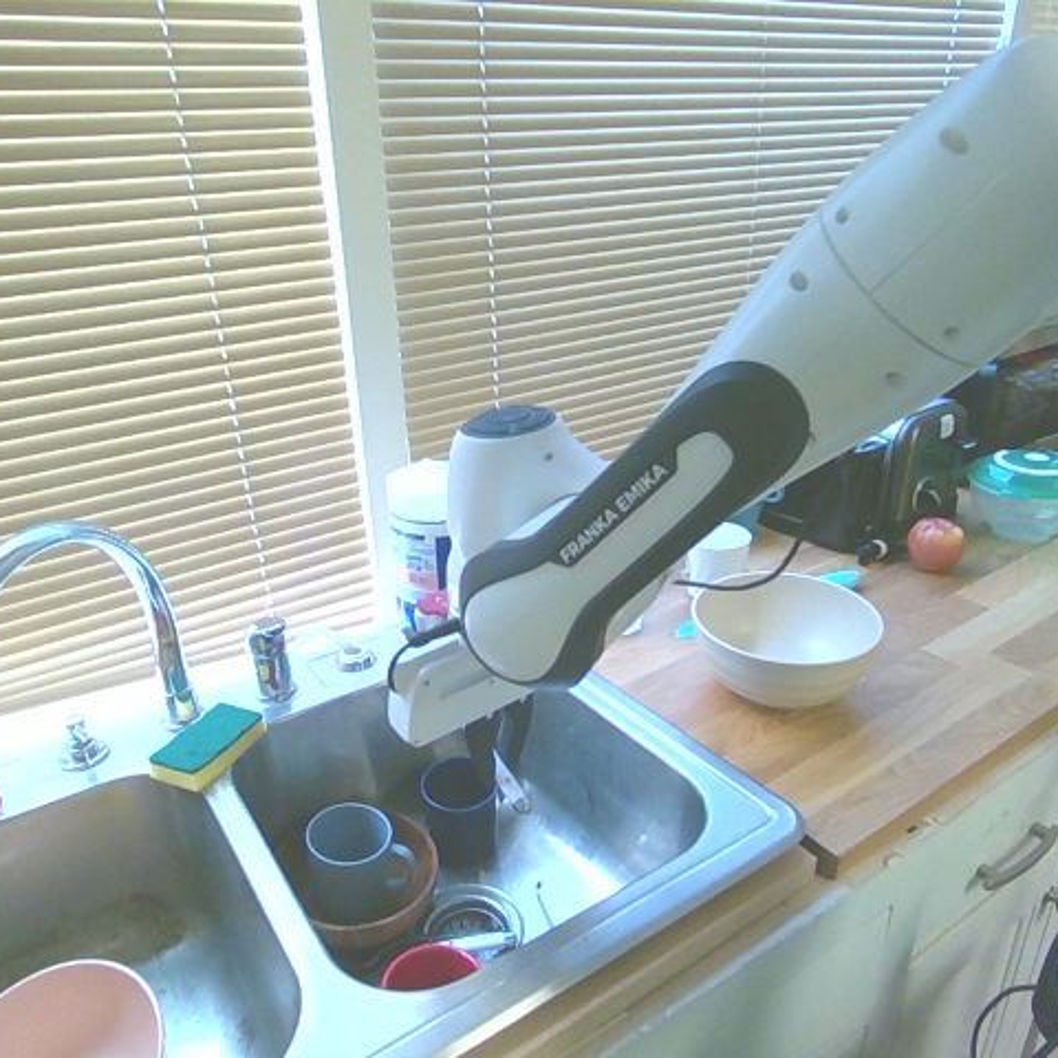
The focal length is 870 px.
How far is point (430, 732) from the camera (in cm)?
68.5
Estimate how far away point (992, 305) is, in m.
0.374
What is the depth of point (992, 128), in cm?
34.9
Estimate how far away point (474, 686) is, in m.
0.692
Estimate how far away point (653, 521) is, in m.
0.452
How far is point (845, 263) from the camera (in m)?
0.395
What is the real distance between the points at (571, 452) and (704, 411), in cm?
17.5
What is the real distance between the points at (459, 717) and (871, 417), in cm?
40.0
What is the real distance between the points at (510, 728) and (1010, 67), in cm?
57.1
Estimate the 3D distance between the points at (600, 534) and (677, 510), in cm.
4.5
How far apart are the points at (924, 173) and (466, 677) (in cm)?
45.8
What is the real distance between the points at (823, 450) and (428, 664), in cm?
33.7
